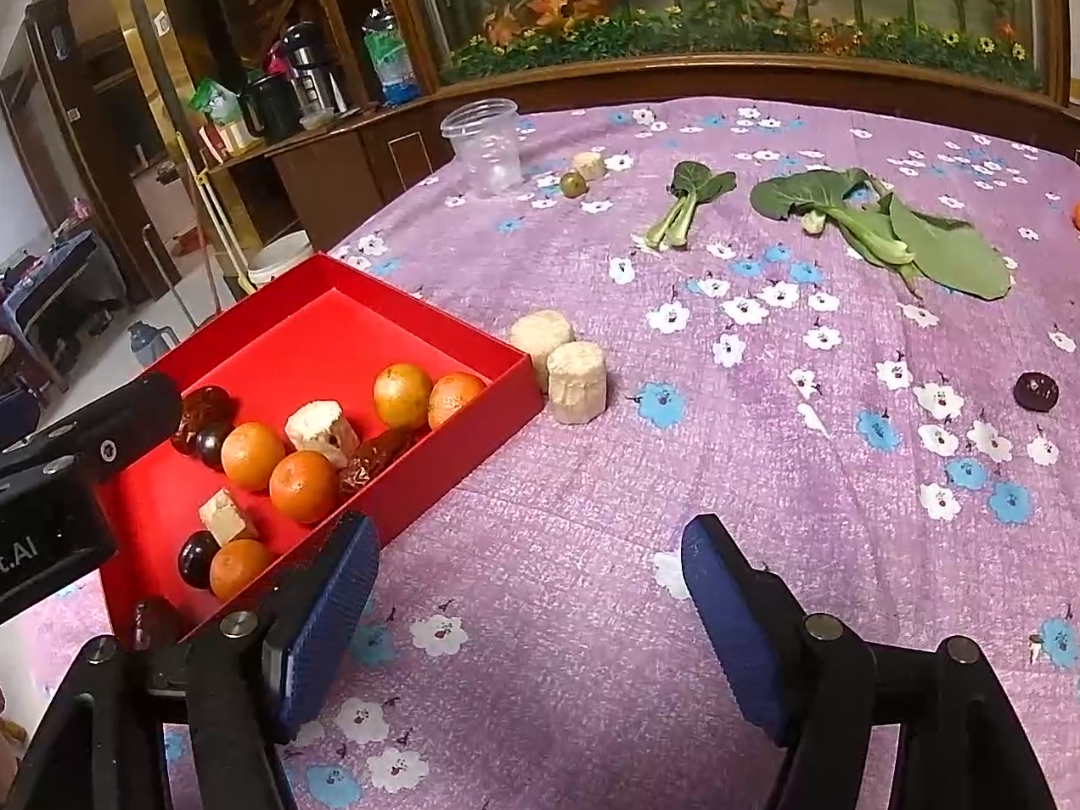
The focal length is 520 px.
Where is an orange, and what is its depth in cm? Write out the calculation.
Pixel: (452, 390)
Edge pixels: (428, 411), (473, 375)
Size in the image = sqrt((473 - 428)^2 + (411 - 375)^2) = 58 px
Real size ≈ 2.6 cm
Depth = focal length * real size / size in the image = 520 * 2.6 / 58 = 23.3 cm
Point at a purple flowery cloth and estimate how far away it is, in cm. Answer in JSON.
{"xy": [533, 724], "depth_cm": 14.3}
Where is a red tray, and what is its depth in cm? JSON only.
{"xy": [316, 334], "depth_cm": 34.7}
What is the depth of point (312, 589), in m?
0.081
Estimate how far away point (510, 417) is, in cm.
24.1
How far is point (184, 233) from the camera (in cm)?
353.5
